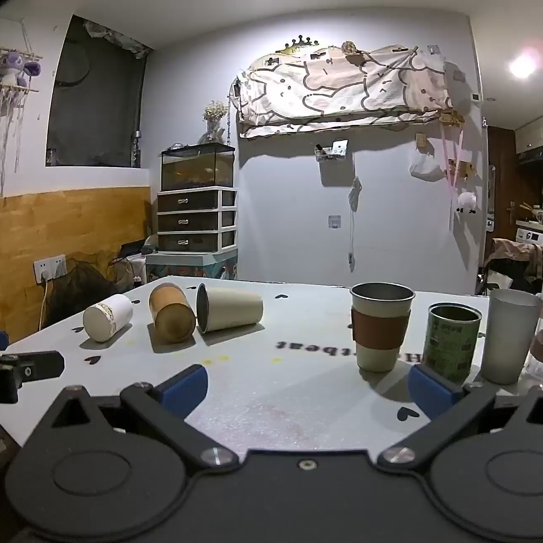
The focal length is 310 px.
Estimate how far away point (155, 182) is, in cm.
147.2
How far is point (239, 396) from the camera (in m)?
0.335
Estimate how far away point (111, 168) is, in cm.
119.7
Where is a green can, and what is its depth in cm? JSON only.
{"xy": [453, 325], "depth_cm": 34.2}
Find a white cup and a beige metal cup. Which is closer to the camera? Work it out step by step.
White cup: pixel (381, 306), depth ~ 35.3 cm
Beige metal cup: pixel (221, 308), depth ~ 47.9 cm
Depths: 35.3 < 47.9
Answer: white cup
